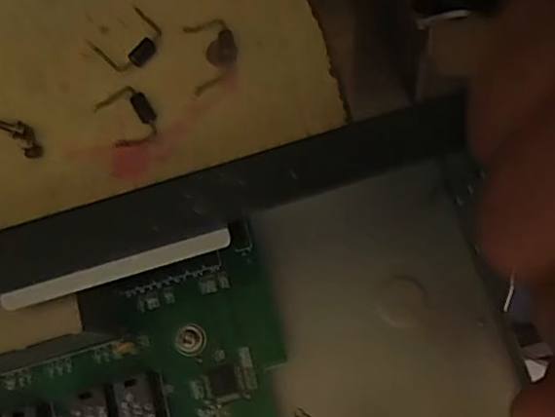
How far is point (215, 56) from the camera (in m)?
0.179
